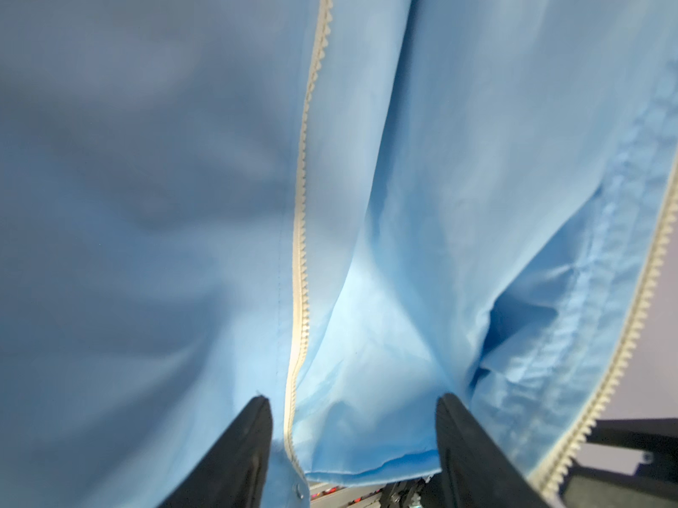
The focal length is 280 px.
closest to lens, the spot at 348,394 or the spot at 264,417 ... The spot at 264,417
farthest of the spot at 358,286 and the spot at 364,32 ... The spot at 358,286
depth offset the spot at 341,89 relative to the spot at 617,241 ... 0.02 m
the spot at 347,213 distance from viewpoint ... 0.12 m
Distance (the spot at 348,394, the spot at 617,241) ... 0.19 m
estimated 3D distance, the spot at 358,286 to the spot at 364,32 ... 0.12 m
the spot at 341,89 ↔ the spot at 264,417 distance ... 0.10 m
